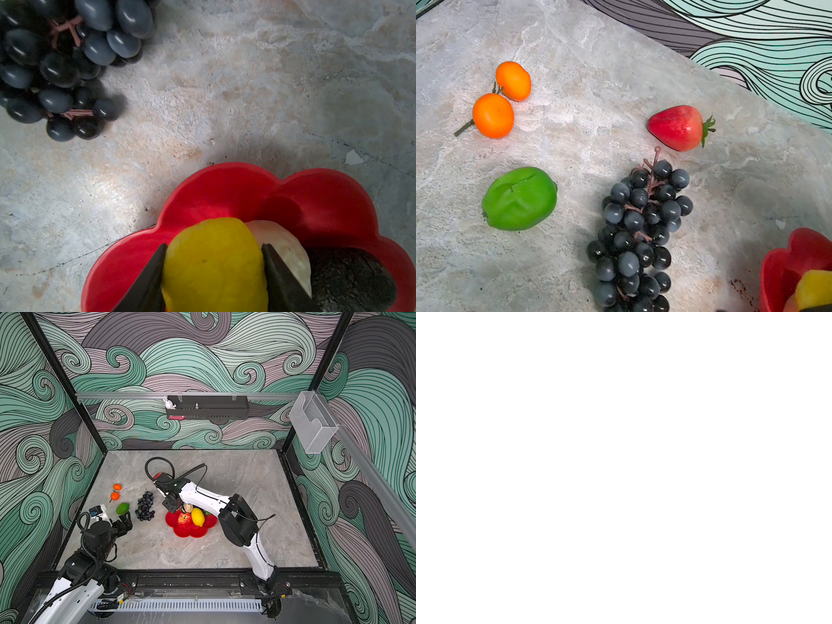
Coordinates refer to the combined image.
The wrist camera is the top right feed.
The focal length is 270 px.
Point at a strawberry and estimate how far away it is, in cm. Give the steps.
Location: (678, 127)
Endpoints: (655, 114), (704, 139)
Span in pixels = √((704 − 655)² + (139 − 114)²) = 55 px
True span ≈ 7.2 cm
Depth = focal length × true span / span in pixels = 270 × 7.2 / 55 = 35.3 cm
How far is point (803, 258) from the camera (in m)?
0.298
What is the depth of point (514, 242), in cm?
24.8
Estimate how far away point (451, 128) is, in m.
0.291
